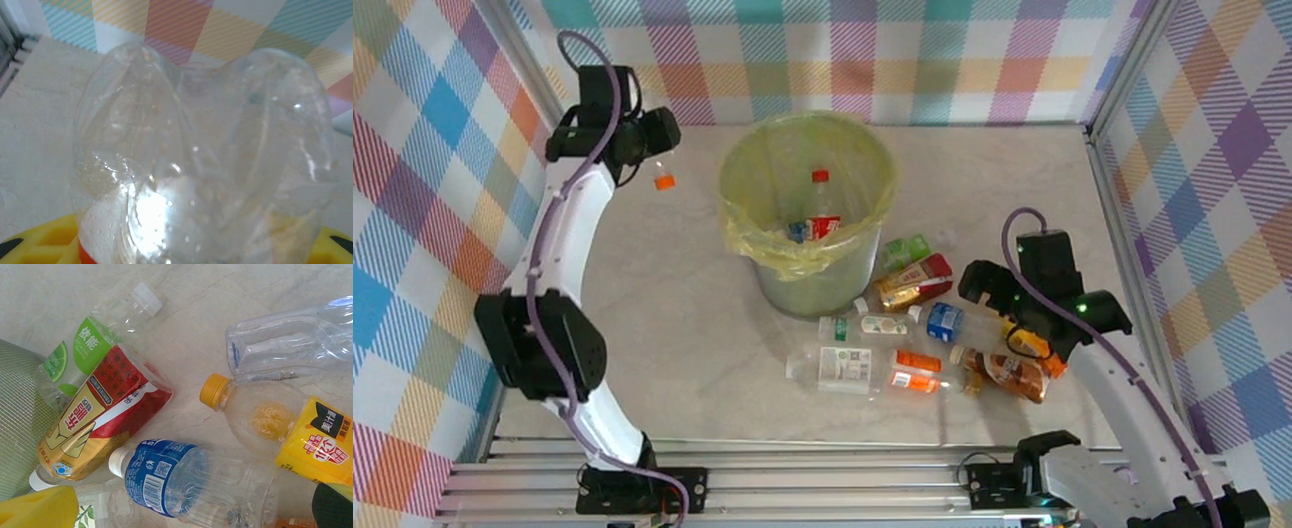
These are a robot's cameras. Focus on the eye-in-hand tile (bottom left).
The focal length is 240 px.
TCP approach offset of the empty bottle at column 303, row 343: 12.3 centimetres
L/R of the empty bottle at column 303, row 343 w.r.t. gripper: Right
